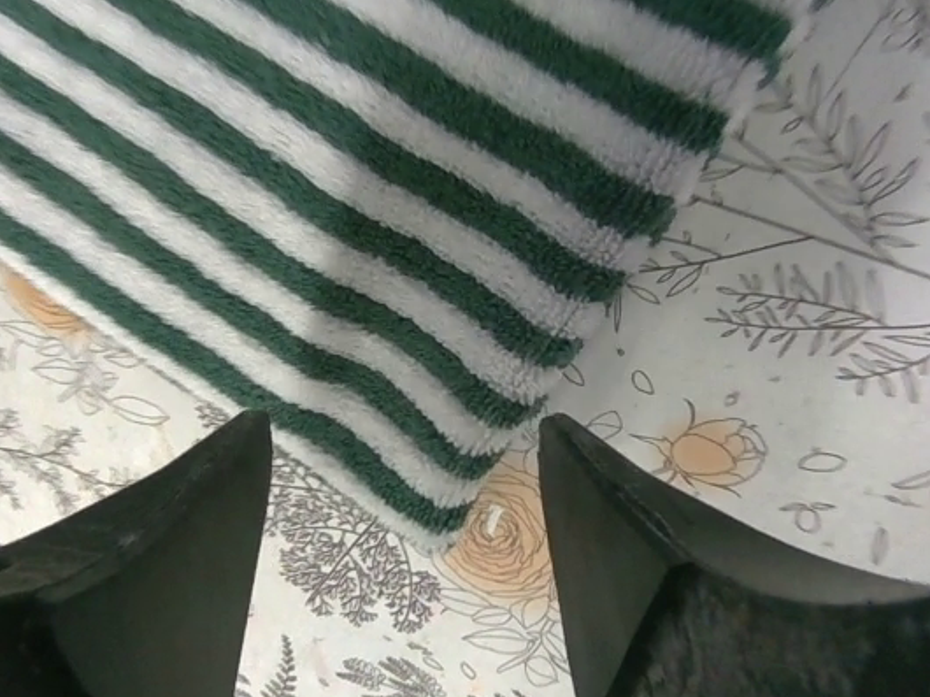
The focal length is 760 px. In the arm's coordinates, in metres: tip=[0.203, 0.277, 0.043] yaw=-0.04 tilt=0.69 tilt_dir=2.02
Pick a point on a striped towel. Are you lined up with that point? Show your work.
Striped towel: pixel (320, 132)
Where the gripper would land if it went straight down: (433, 396)
Gap right in the picture: about -0.023 m
Gap up in the picture: about 0.055 m
Picture right, in the arm's axes = (cos(yaw), sin(yaw)) = (cos(-0.04), sin(-0.04)) = (0.999, -0.040)
Picture up, in the arm's axes = (-sin(yaw), cos(yaw)) = (0.040, 0.999)
Move = gap right * picture right + gap up * picture up = -0.023 * (0.999, -0.040) + 0.055 * (0.040, 0.999) = (-0.021, 0.056) m
Target = tip + move = (0.203, 0.277) + (-0.021, 0.056) = (0.182, 0.333) m
Length of the move = sqrt((-0.021)^2 + 0.056^2) = 0.060 m
Lined up (within 0.02 m)? 0.060 >= 0.02, so no
